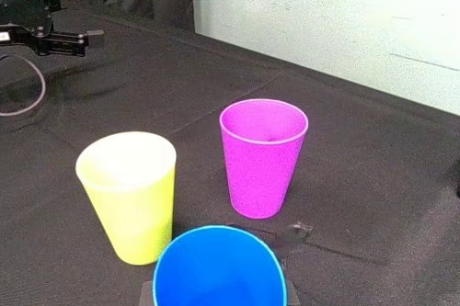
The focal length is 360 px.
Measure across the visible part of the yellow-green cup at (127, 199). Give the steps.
True size ≈ 5.8 cm
Endpoints: (96, 215), (175, 177)
Size in the image = √((175 − 96)² + (215 − 177)²) = 88 px
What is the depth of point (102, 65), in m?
0.565
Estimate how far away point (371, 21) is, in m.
0.681
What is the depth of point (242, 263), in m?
0.176
